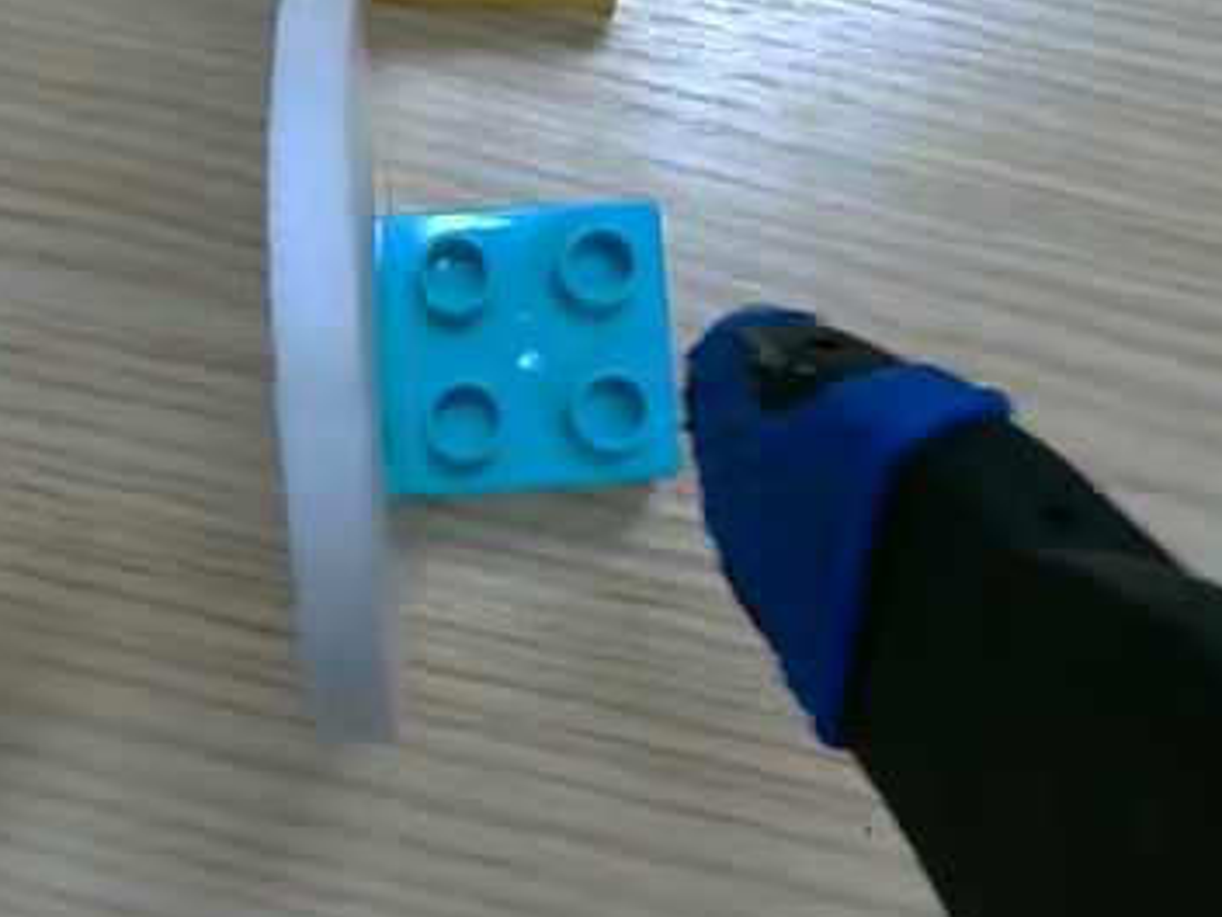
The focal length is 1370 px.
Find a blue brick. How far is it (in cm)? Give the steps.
Pixel: (522, 317)
Opposite edges: (519, 211), (533, 488)
Apparent size = √((533 − 519)² + (488 − 211)²) = 277 px
True size ≈ 3.2 cm
Distance from the camera = focal length × true size / apparent size = 1370 × 3.2 / 277 = 15.8 cm
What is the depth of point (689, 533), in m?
0.175
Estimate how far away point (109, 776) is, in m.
0.174
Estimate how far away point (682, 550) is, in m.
0.175
